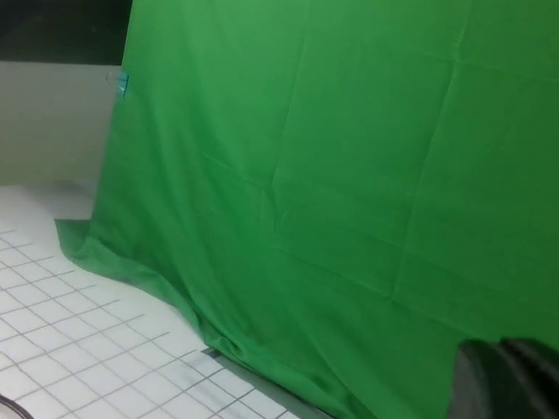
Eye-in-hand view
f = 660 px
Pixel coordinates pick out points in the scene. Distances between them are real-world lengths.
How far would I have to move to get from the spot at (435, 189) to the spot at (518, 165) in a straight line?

~8.7 centimetres

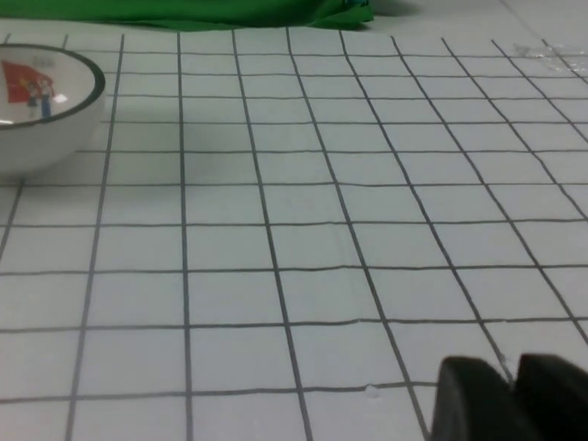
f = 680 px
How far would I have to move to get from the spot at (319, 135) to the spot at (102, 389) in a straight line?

~26.1 centimetres

